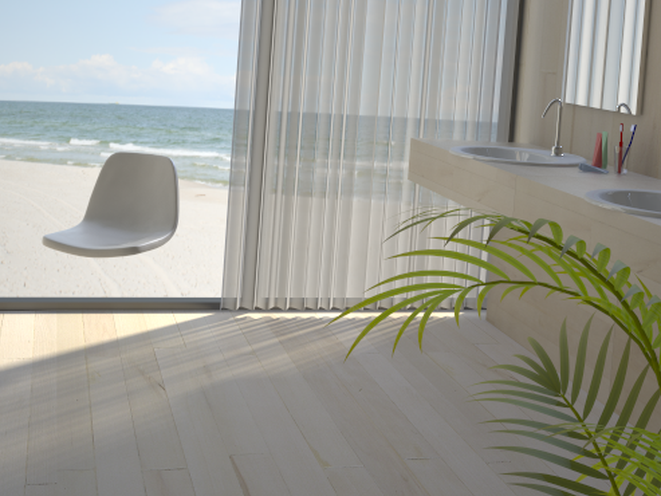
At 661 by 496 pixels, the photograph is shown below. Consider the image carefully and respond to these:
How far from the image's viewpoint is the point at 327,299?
5.05m

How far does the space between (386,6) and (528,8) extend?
2.13 feet

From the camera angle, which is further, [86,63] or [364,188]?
[86,63]

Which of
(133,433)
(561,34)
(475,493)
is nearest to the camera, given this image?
(475,493)

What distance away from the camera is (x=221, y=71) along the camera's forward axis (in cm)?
1496

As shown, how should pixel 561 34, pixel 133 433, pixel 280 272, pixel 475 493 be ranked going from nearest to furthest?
pixel 475 493 < pixel 133 433 < pixel 561 34 < pixel 280 272

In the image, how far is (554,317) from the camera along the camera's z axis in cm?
444

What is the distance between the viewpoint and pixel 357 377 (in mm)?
4226

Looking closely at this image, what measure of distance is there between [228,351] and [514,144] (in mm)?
1474

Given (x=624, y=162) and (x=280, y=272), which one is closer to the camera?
(x=624, y=162)

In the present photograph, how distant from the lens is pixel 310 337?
4733 millimetres

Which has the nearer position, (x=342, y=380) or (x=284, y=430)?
(x=284, y=430)

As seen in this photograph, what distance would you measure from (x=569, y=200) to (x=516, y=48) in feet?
6.30

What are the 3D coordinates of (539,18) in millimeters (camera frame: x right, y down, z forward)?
(887, -975, 4940)

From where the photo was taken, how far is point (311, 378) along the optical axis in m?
4.18

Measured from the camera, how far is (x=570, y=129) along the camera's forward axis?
4627 mm

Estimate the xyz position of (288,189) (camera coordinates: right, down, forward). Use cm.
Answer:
(-17, -24, 496)

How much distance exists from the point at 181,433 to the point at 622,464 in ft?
7.27

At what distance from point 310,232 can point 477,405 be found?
4.40 ft

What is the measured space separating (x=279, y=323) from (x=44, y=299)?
935 mm

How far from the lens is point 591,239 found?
3228 millimetres

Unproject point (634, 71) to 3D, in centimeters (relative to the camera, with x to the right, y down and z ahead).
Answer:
(106, -61, 405)

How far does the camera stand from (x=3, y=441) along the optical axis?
136 inches
